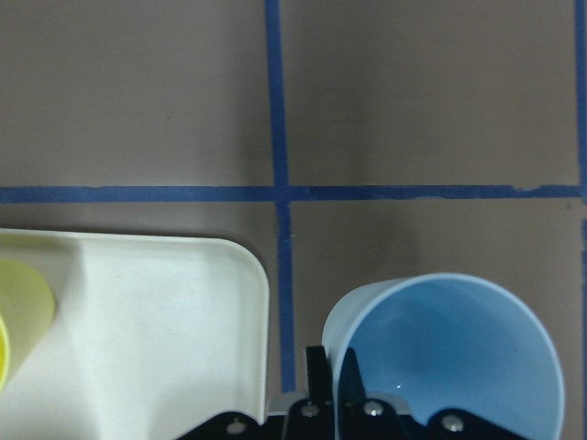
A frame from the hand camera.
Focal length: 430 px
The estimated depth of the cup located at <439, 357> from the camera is 20.3 cm.
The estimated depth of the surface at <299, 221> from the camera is 29.3 cm.
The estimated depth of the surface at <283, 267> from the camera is 29.2 cm.
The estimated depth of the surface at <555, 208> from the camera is 32.7 cm.
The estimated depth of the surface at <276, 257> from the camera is 29.1 cm.
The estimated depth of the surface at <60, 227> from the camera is 26.6 cm.
